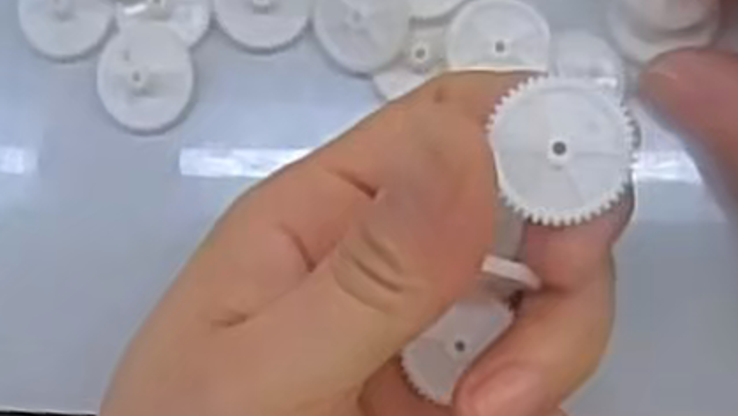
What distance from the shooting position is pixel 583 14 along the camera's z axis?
283 mm

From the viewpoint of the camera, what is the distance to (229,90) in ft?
0.948

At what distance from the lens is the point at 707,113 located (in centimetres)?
26.6

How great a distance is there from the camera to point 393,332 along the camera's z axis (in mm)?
206

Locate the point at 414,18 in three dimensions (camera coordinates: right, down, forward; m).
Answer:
(0.009, -0.038, 0.281)

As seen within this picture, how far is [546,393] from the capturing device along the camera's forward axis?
22.3cm

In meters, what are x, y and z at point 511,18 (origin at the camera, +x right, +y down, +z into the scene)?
(0.028, -0.038, 0.282)

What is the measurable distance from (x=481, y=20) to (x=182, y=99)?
2.53 inches

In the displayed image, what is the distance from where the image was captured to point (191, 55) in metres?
0.290

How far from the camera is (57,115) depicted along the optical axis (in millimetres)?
291

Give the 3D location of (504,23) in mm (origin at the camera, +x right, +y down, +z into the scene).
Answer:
(27, -37, 281)

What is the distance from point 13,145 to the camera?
0.961 ft

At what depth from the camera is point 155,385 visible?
0.221 meters
